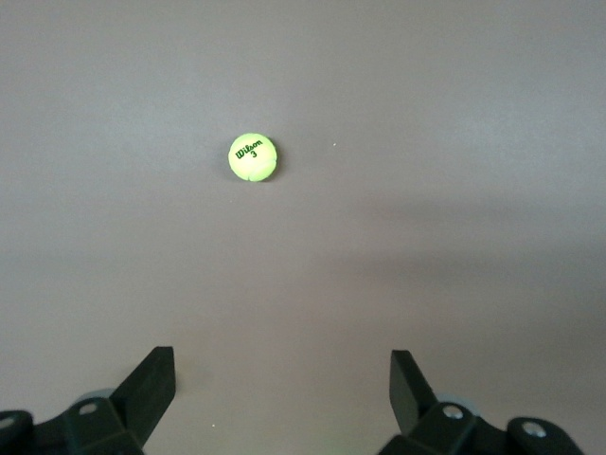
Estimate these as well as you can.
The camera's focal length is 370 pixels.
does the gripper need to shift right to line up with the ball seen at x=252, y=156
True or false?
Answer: False
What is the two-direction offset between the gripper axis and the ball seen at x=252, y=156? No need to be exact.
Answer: The alignment correction needed for the ball seen at x=252, y=156 in the gripper's frame is 0.06 m to the left and 0.13 m up.
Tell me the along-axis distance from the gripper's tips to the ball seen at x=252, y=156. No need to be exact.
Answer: Along the gripper's pointing direction, the ball seen at x=252, y=156 lies ahead of the fingertips by 0.36 m.
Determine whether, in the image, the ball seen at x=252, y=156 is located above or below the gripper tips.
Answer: In the image, the ball seen at x=252, y=156 is above the gripper tips.
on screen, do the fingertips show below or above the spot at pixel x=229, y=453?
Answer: The fingertips appear above the spot at pixel x=229, y=453 in the photo.
